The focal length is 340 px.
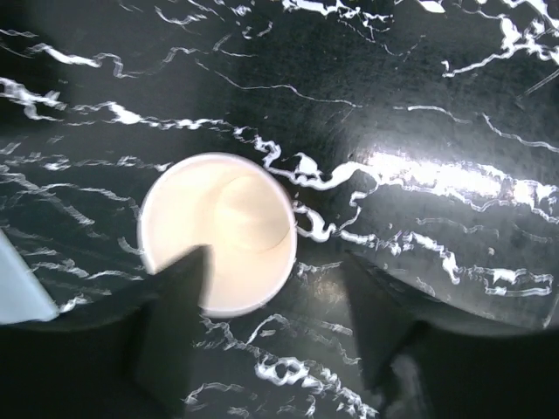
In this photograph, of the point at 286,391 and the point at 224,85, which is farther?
the point at 286,391

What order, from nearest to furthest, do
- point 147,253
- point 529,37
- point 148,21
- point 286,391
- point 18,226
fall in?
1. point 147,253
2. point 529,37
3. point 148,21
4. point 286,391
5. point 18,226

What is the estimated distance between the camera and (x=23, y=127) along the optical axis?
0.981 feet

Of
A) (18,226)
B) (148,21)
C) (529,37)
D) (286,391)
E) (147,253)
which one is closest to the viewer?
(147,253)

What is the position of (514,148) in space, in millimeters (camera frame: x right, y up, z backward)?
(164, 45, -236)

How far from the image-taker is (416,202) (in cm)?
25.2

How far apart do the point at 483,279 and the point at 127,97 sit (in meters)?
0.314

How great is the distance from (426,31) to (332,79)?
71 mm

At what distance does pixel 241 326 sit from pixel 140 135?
0.594ft

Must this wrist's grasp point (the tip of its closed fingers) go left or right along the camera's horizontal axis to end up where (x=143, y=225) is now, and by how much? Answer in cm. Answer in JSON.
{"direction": "left", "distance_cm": 7.4}

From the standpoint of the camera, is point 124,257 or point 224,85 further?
point 124,257

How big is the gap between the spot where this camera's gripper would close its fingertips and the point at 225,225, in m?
0.128

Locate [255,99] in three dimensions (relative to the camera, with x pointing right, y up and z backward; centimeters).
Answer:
(-1.9, 8.7, -26.1)

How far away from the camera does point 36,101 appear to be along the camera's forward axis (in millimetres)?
293

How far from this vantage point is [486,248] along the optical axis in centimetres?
24.8

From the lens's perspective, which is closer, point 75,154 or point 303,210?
point 303,210

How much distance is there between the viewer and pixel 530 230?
24.1 cm

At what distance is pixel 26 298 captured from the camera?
303mm

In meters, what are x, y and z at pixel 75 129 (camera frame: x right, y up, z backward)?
(-0.177, 0.072, -0.290)

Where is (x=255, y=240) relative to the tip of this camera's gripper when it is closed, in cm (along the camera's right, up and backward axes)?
(-1.8, -0.3, -11.9)

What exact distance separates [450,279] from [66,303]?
0.338 m

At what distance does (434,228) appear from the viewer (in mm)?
252

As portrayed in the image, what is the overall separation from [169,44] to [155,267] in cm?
18.1

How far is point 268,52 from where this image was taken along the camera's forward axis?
0.834ft

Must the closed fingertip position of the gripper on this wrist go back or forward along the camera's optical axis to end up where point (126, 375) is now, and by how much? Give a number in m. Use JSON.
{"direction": "back", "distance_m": 0.079}

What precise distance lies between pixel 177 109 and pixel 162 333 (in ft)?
0.720

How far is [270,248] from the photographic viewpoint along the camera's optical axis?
265 mm
